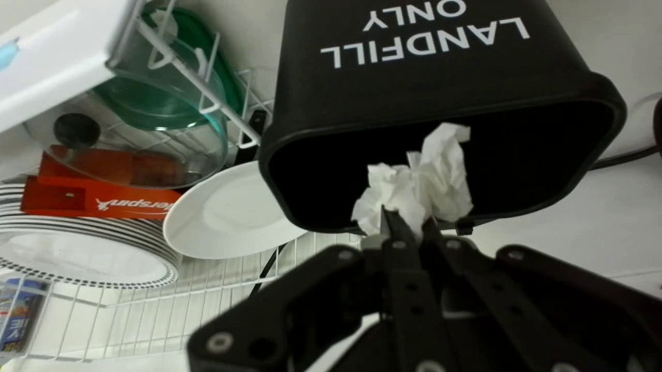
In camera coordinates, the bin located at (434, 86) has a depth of 183 millimeters.
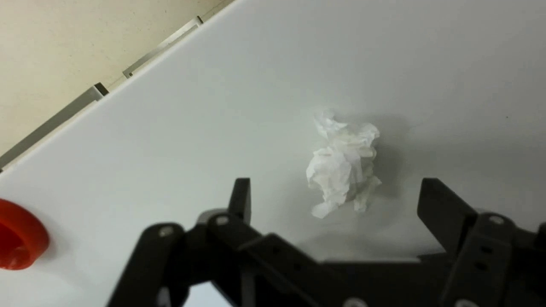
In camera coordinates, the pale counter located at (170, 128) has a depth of 223 millimeters.
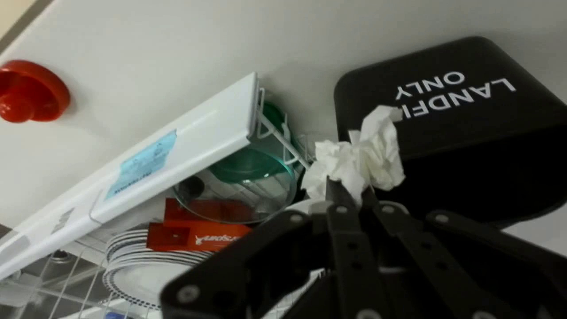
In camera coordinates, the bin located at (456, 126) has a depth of 241 millimeters.
